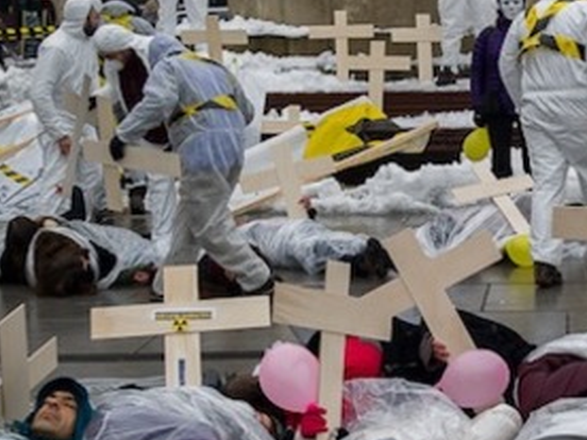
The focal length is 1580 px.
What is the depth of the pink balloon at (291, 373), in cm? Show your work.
Opposite edges: (287, 342), (287, 413)
Physical size ≈ 24.3 cm
Size in pixels = 413 - 342 = 71 px
Depth = focal length * physical size / size in pixels = 1580 * 24.3 / 71 = 540.8 cm
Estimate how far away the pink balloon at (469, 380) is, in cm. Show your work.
Opposite edges: (437, 383), (510, 383)
Physical size ≈ 25.5 cm
Size in pixels = 510 - 437 = 73 px
Depth = focal length * physical size / size in pixels = 1580 * 25.5 / 73 = 551.9 cm
